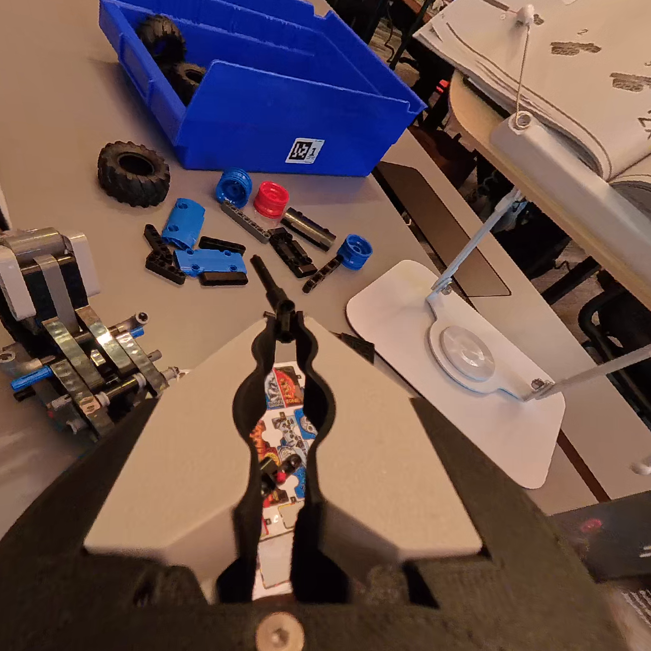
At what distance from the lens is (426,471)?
0.077 m

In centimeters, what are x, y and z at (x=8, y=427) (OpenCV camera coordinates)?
(-16.5, 5.4, 19.0)

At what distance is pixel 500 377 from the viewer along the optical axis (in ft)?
1.348

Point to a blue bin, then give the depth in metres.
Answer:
[251,75], 0.337 metres

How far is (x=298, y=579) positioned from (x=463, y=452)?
178 millimetres

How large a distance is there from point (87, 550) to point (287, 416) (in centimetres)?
22.1

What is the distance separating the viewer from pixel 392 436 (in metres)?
0.084

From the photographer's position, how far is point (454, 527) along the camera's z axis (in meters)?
0.067

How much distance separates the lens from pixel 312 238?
0.414m

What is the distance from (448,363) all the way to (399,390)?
30.3 centimetres

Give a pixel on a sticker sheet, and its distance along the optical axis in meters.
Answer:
[282, 430], 0.266 meters

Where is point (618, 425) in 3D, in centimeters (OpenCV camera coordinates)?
(31.9, 11.5, 47.4)

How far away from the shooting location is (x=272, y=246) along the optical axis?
0.383m

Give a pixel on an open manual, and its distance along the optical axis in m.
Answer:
[616,33], 0.290 m

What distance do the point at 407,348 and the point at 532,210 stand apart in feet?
8.054

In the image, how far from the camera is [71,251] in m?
0.181

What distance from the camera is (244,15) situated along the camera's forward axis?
1.657ft
